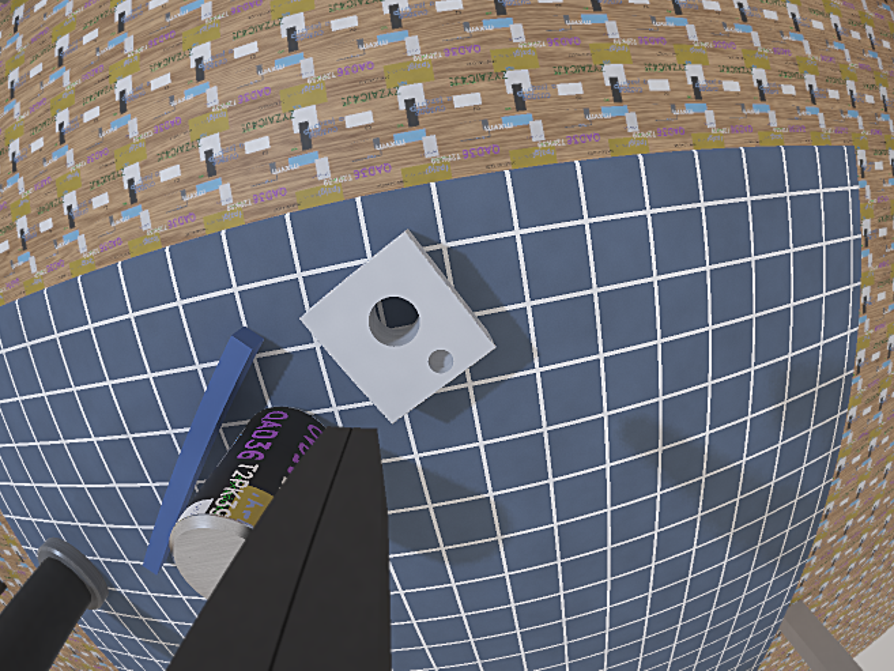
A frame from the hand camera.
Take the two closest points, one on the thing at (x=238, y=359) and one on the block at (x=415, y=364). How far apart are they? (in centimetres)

4.0 cm.

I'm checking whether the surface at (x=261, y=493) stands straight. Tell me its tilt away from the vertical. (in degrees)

0°.

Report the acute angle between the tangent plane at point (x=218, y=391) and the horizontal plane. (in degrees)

0°.

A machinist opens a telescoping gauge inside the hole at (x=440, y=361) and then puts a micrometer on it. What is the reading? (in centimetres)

1.3 cm.

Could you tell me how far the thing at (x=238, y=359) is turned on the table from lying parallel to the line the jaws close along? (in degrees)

56°.

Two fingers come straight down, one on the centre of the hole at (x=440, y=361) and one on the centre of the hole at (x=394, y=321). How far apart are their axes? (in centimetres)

3.2 cm.

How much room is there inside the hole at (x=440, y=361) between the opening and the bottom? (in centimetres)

0.9 cm.

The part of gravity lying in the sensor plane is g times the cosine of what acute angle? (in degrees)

74°.

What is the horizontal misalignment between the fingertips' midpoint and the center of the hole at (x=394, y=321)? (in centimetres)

0.7 cm.

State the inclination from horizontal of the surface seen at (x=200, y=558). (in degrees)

0°.

